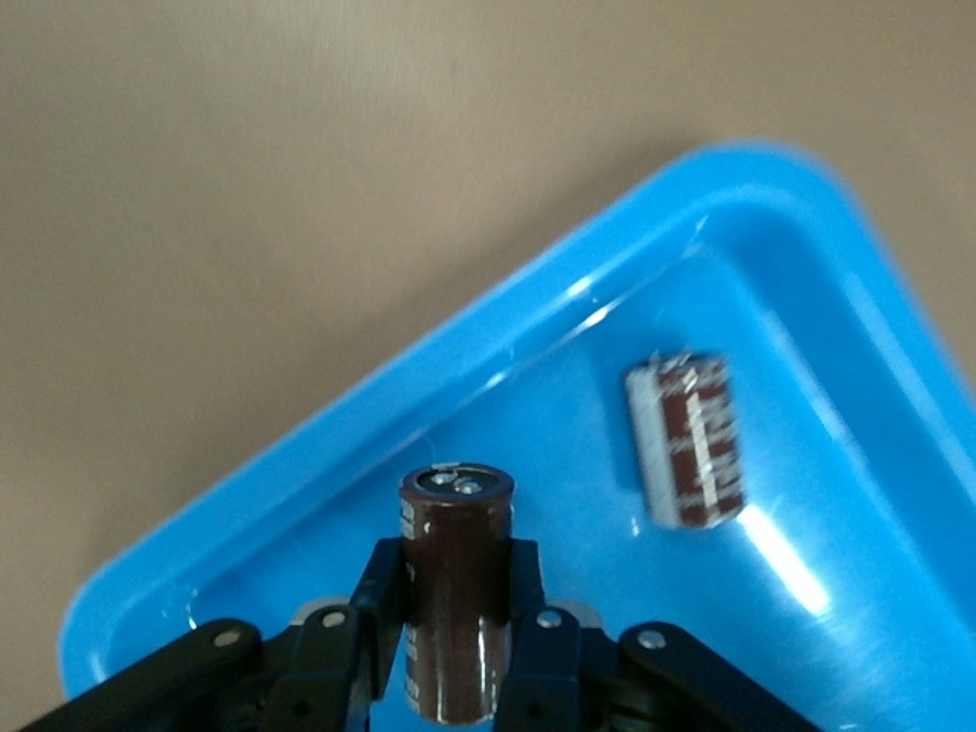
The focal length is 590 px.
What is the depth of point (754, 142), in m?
0.182
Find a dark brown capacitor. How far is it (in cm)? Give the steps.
Position in the image: (676, 395)
Opposite edges: (673, 358), (698, 527)
Size in the image = sqrt((698 - 673)**2 + (527 - 358)**2) = 171 px
Physical size ~ 4.8 cm
Depth = focal length * physical size / size in the image = 590 * 4.8 / 171 = 16.6 cm
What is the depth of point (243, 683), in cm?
10.5
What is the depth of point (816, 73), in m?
0.180
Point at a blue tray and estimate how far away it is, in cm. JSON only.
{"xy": [834, 593], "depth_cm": 19.8}
